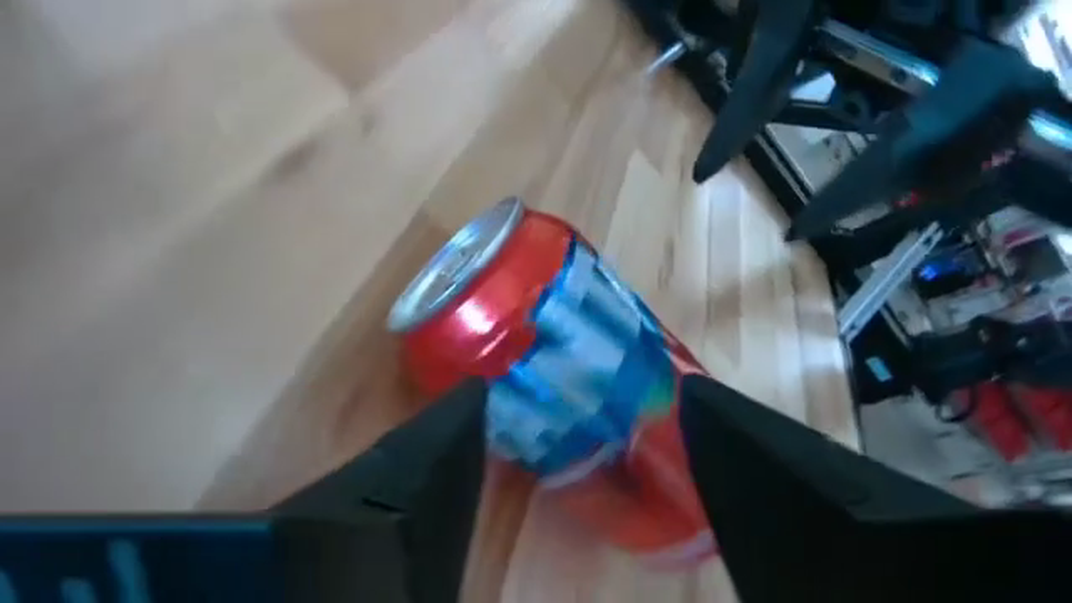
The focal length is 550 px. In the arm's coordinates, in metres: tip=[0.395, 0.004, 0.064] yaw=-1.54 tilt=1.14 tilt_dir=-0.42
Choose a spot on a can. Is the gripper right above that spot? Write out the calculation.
Can: at (561, 389)
Going straight down, the gripper lands at: (394, 483)
Offset right in the image ≈ 0.014 m
Offset up in the image ≈ 0.016 m
Image right, in the arm's axes = (cos(yaw), sin(yaw)) = (cos(-1.54), sin(-1.54)) = (0.031, -1.000)
Image up, in the arm's axes = (-sin(yaw), cos(yaw)) = (1.000, 0.031)
Move = offset right · image right + offset up · image up = 0.014 · (0.031, -1.000) + 0.016 · (1.000, 0.031) = (0.016, -0.014) m
New position = tip + move = (0.395, 0.004) + (0.016, -0.014) = (0.411, -0.010) m
Distance to move = √(0.016² + (-0.014)²) = 0.021 m
Lined up (within 0.02 m)? 0.021 ≥ 0.02, so no
